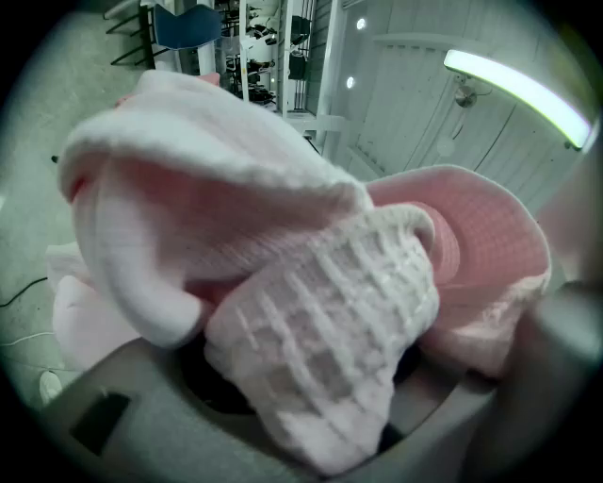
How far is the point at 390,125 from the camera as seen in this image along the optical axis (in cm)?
145.7

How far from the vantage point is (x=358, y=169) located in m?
2.38

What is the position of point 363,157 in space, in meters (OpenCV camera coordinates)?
(1.047, -1.373, 2.071)

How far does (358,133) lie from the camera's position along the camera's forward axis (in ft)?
6.74

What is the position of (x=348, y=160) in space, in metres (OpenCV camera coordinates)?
(0.944, -1.555, 2.535)

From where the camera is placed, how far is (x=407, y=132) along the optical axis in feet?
4.14

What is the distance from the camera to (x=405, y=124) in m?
1.23

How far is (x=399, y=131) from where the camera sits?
1.36m

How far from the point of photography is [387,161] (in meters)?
1.72

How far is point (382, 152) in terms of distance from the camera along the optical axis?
175.3cm

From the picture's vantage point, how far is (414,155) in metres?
1.28

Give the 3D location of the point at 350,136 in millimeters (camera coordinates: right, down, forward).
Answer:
(870, -1810, 2108)
